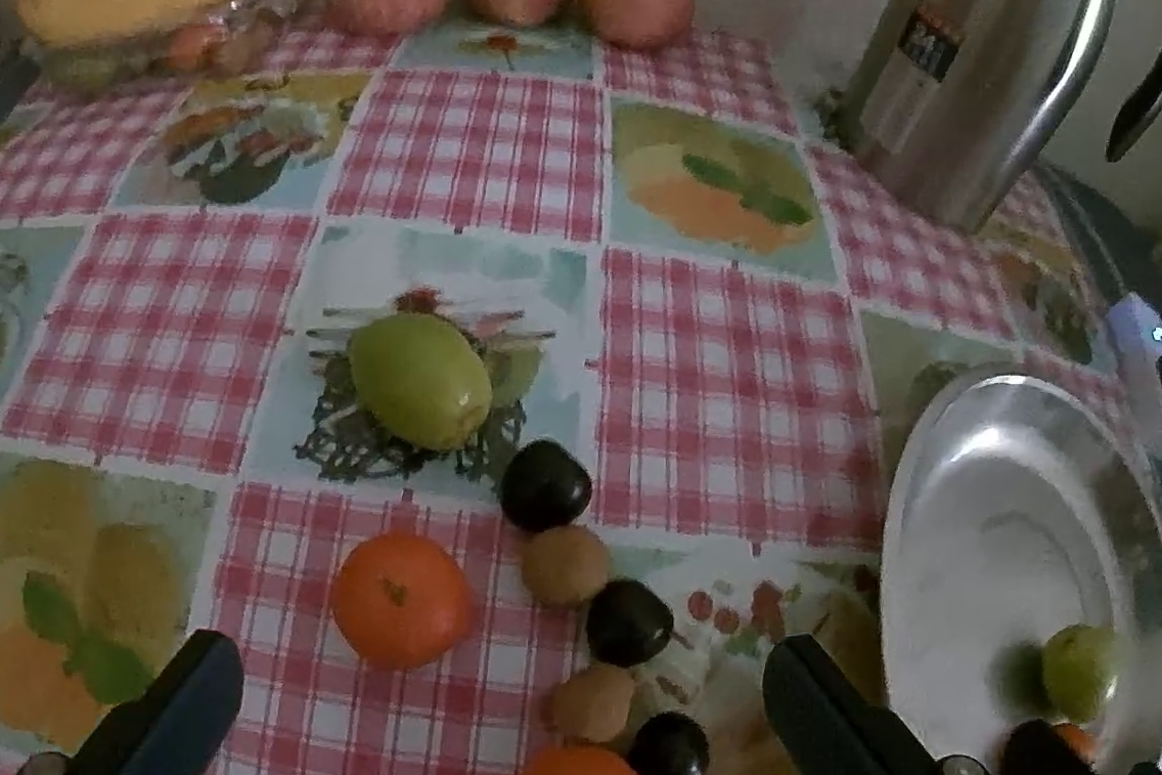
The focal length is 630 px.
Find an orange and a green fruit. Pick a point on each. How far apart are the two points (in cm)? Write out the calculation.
Orange: at (398, 600), depth: about 16.3 cm
Green fruit: at (421, 383), depth: about 18.9 cm
Offset in the image plane: about 6.0 cm
Depth offset = 18.9 - 16.3 = 2.6 cm
Total distance = sqrt(offset in the image plane^2 + depth offset^2) = sqrt(6.0^2 + 2.6^2) = 6.5 cm
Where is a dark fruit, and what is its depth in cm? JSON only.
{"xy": [671, 748], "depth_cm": 16.0}
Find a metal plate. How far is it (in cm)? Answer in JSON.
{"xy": [1018, 526], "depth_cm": 21.4}
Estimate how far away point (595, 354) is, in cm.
23.3
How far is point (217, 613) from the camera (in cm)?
18.7
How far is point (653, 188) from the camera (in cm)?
27.0
